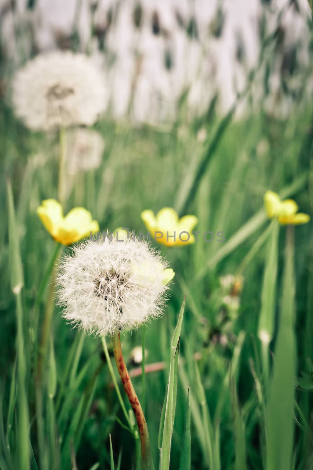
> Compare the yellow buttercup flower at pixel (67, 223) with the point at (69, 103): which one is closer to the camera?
The yellow buttercup flower at pixel (67, 223).
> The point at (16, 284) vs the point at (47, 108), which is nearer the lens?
The point at (16, 284).
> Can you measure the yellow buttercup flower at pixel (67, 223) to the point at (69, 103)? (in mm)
Approx. 109 mm.
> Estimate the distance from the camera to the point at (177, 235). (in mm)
Approx. 210 mm.
